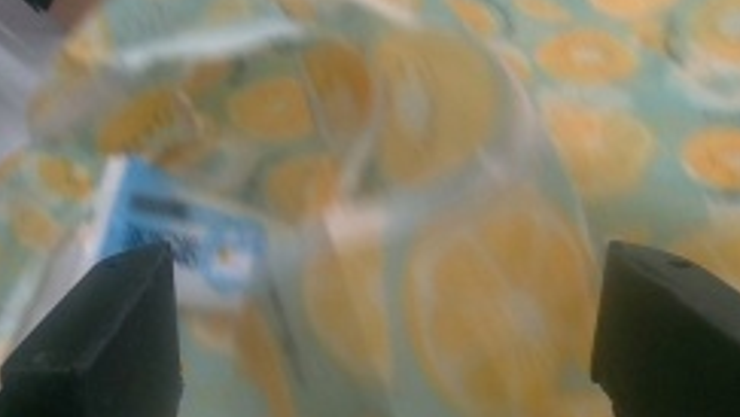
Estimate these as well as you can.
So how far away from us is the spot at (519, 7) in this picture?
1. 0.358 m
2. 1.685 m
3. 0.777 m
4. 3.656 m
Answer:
1
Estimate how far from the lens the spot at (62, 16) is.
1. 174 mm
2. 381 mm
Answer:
2
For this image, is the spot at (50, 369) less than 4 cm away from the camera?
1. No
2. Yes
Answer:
1
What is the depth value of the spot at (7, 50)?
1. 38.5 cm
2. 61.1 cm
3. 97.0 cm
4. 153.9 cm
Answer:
1
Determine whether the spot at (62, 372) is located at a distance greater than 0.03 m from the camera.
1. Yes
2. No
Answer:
1
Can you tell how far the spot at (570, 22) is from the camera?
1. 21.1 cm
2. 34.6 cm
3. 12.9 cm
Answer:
2
